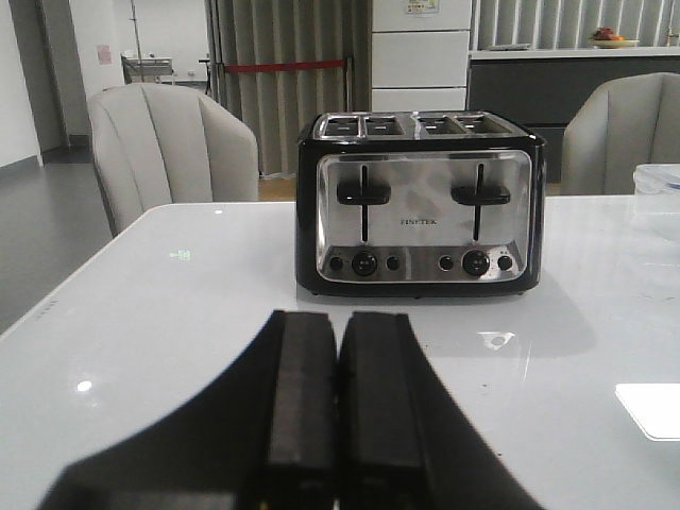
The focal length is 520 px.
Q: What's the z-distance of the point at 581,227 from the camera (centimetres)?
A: Approx. 77.2cm
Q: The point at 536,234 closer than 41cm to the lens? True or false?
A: False
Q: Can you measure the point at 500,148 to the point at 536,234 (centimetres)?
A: Approx. 9.8cm
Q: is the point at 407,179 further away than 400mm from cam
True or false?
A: True
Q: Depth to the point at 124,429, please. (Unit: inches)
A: Approx. 15.3in
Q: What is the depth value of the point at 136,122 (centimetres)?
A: Approx. 147.6cm
